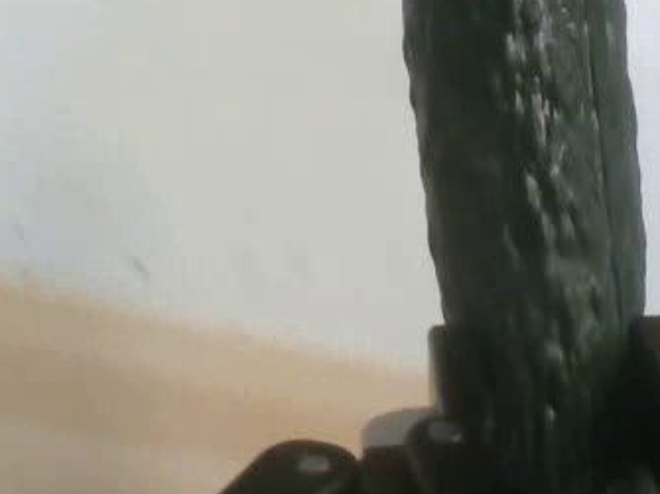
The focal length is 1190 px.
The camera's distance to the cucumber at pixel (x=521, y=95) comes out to 16.0cm.
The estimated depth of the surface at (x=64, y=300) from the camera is 41.8cm.
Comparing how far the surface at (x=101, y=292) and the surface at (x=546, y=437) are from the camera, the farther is the surface at (x=101, y=292).
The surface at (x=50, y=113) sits 44.4cm from the camera.
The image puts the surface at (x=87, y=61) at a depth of 45.4cm.
